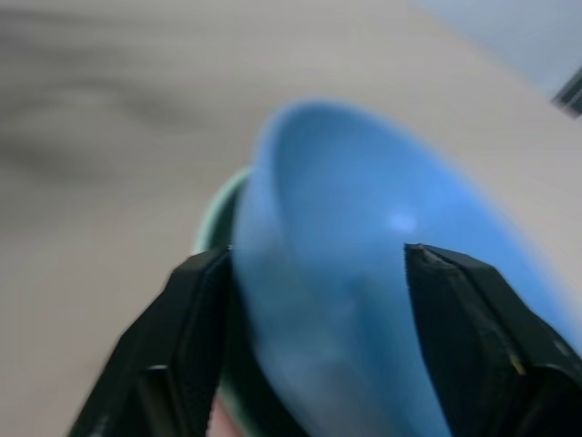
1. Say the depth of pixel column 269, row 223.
about 8.3 centimeters
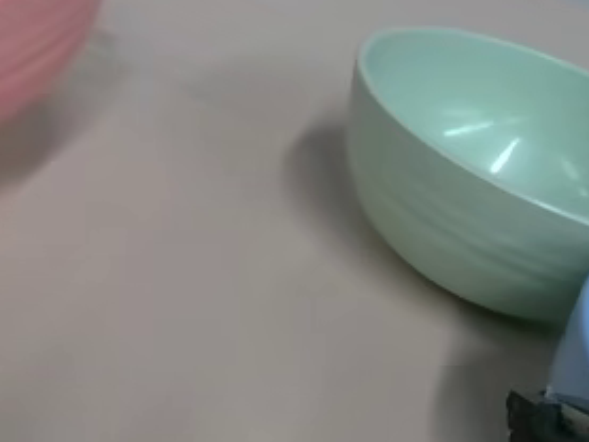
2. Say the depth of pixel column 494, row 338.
about 27.6 centimeters
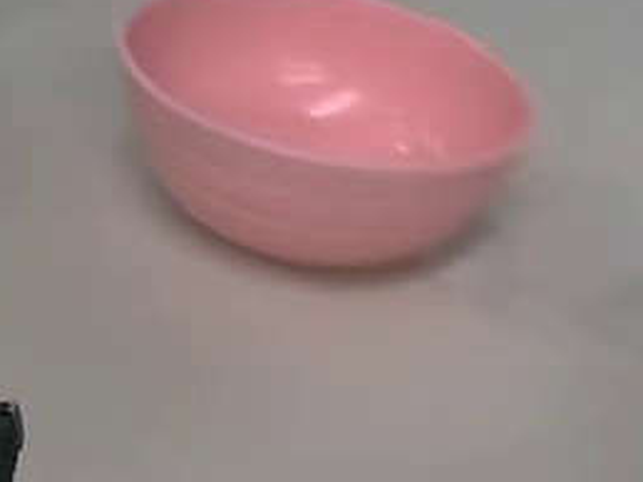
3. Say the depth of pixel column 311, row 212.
about 27.1 centimeters
